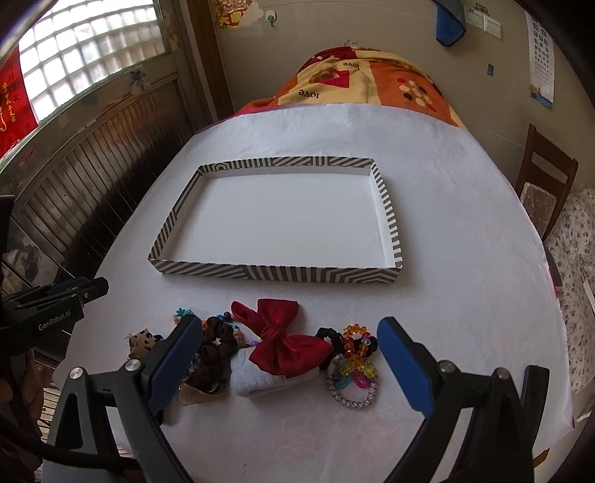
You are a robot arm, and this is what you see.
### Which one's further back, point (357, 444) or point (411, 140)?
point (411, 140)

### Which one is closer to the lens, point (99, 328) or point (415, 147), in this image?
point (99, 328)

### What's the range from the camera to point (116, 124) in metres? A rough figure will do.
0.38 metres

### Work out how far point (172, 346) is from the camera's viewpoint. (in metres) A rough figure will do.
0.08 metres

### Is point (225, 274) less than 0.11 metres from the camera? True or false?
false

